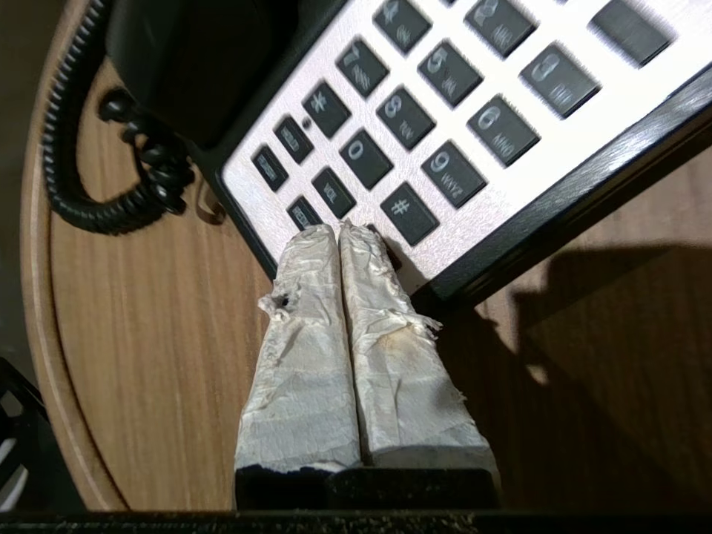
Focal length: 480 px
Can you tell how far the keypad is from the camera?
roughly 124 millimeters

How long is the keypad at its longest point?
roughly 15 millimeters

